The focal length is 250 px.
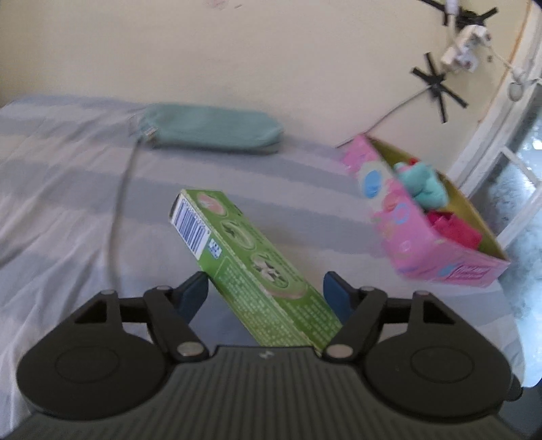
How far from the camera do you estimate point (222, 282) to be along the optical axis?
13.6 centimetres

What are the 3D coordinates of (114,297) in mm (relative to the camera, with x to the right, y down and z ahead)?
(-57, 30, 79)

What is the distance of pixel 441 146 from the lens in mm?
570

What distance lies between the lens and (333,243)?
288 mm

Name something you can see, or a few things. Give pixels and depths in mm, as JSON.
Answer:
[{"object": "teal zip pouch", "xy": [213, 130], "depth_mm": 326}, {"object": "striped bed sheet", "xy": [68, 203], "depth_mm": 195}, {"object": "long green toothpaste box", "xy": [237, 244], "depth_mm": 138}, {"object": "open pink box", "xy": [423, 244], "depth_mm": 242}, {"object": "teal soft toy", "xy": [423, 183], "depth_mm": 374}]

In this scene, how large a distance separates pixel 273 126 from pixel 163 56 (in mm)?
245

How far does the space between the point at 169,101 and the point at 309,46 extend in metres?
0.282

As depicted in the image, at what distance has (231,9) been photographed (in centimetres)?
31.8

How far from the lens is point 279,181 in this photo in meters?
0.345

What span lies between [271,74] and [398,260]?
1.240 ft

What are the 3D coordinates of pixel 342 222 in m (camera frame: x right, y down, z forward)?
(0.103, 0.008, 0.326)

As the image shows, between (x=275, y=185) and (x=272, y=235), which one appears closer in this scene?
(x=272, y=235)

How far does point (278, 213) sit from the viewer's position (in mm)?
294

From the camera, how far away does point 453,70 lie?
15.14 inches

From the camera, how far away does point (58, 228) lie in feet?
0.568

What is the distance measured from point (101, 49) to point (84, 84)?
81 mm

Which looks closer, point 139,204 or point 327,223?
point 139,204

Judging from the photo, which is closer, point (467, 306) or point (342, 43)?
point (467, 306)
